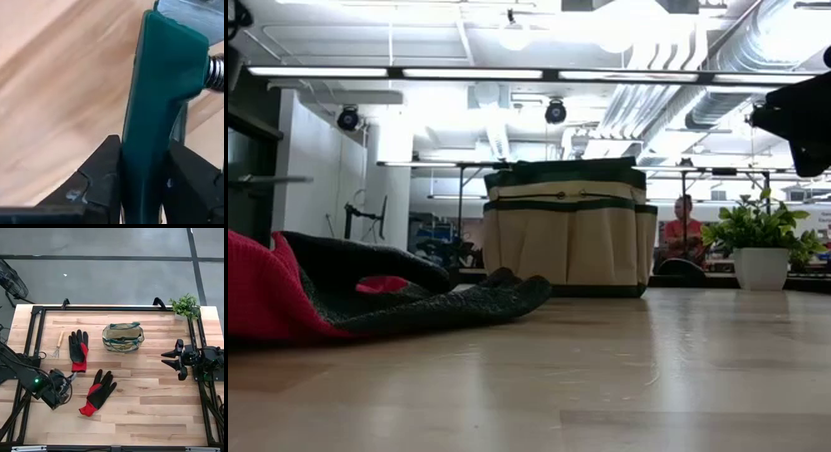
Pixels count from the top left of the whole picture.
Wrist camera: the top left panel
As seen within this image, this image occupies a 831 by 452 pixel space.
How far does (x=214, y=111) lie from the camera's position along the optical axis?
0.630ft

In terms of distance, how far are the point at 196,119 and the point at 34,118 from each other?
11.2 centimetres

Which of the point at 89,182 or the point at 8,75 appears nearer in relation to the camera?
the point at 89,182

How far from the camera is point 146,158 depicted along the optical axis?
0.285ft

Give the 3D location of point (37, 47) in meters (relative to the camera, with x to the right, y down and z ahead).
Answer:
(-0.049, -0.042, 0.183)

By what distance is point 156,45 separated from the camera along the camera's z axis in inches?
3.13

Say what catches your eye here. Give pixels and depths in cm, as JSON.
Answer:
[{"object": "green-handled pruner", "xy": [178, 99], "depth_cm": 8.4}]

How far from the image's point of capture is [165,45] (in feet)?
0.26

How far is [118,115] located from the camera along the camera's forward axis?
0.637ft

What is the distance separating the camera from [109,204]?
2.37 inches

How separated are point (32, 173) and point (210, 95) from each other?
137 millimetres

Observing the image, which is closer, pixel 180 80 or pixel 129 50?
pixel 180 80

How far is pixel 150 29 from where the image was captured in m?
0.08

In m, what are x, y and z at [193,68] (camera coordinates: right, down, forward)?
(0.024, -0.013, 0.082)

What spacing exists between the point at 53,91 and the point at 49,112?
0.02m

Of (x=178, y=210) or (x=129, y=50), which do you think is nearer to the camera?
(x=178, y=210)

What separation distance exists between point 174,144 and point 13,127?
0.14 metres

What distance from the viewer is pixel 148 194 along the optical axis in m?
0.09
